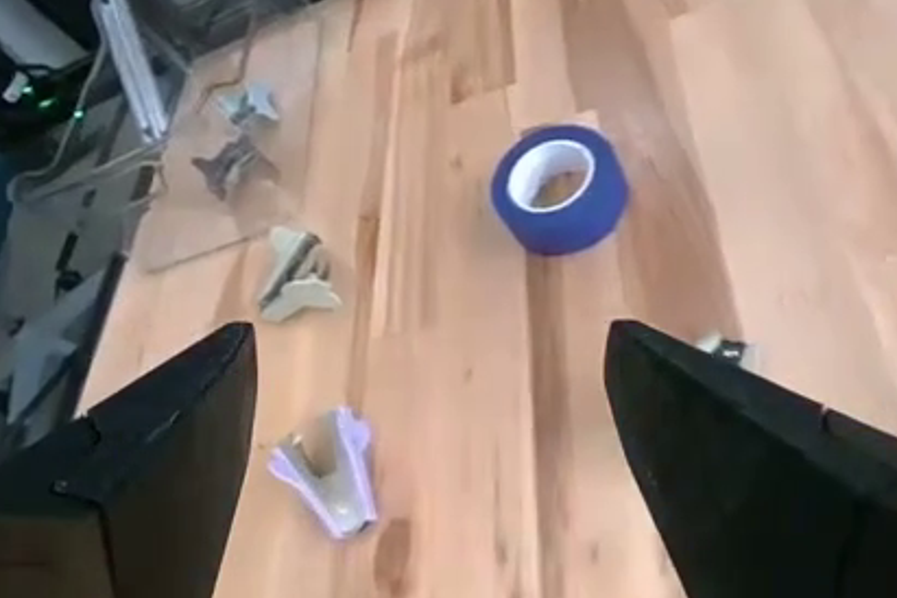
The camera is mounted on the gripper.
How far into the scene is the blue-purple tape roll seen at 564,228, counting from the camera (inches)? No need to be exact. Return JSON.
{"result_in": 13}
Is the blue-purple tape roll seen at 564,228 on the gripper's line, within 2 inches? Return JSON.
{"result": false}
